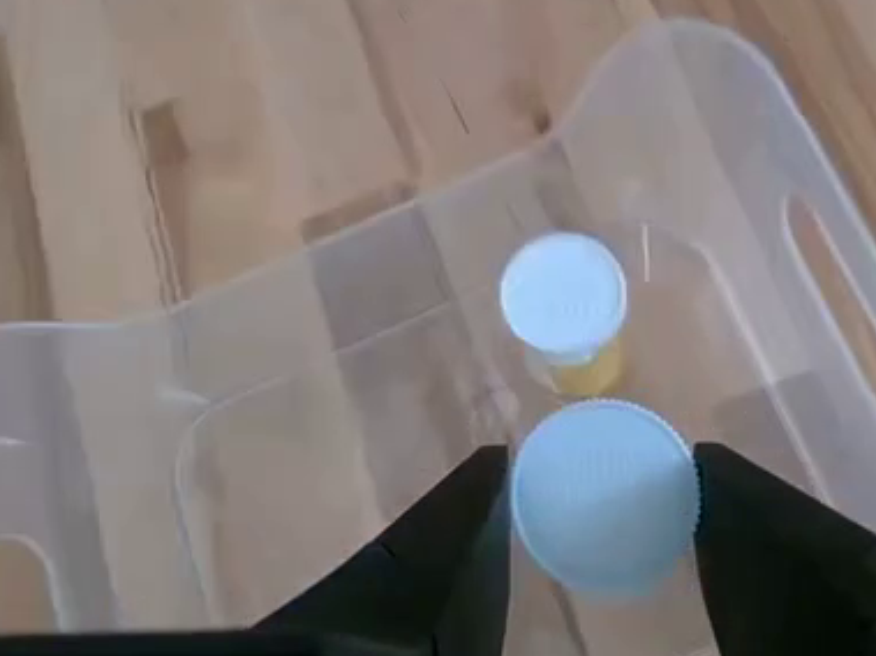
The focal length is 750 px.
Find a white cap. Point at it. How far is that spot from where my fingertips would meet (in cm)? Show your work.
Where the fingertips would meet: at (610, 473), depth ≈ 10.9 cm
White cap: at (604, 476), depth ≈ 10.1 cm
Ahead = object depth - fingertip depth = 10.1 - 10.9 = -0.8 cm
Right of the fingertips ≈ -0.2 cm
Down from the fingertips ≈ -0.1 cm
Distance = √(ahead² + right² + down²) = √((-0.8)² + (-0.2)² + (-0.1)²) = 0.8 cm
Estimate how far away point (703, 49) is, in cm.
23.6
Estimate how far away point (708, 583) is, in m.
0.094
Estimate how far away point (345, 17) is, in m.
0.258
